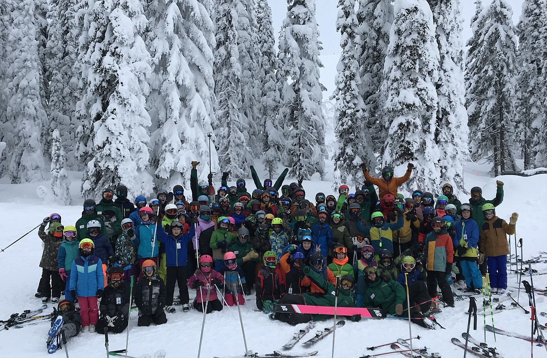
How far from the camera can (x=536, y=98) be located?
27.6 metres

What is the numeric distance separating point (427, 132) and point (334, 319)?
11.5m

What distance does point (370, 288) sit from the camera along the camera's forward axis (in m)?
7.57

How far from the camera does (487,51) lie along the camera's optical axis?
26578 mm

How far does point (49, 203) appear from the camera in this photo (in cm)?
1864

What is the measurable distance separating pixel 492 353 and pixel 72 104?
102 feet

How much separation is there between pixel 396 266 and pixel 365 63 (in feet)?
41.6

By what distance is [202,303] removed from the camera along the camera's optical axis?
23.8 feet

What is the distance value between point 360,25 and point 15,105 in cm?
2237

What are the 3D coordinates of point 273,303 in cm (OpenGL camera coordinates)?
(0, -245, -776)

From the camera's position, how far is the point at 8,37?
1060 inches

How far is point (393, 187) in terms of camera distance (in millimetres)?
10594

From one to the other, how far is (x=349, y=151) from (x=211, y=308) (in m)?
12.0

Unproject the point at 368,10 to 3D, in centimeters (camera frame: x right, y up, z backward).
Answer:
(428, 758, -1777)

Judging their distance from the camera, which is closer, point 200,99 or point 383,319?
point 383,319

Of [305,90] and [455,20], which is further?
[305,90]

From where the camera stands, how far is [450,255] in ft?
26.8

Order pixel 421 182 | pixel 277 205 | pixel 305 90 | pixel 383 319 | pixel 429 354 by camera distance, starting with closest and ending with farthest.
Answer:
pixel 429 354 < pixel 383 319 < pixel 277 205 < pixel 421 182 < pixel 305 90

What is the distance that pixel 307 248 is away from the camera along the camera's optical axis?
802 centimetres

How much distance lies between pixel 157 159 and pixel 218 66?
11800 millimetres

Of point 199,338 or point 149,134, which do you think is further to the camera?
point 149,134

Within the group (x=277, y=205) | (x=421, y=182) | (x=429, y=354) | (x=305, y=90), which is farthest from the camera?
(x=305, y=90)

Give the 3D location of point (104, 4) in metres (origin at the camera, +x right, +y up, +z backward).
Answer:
(-6.14, 6.34, -14.34)
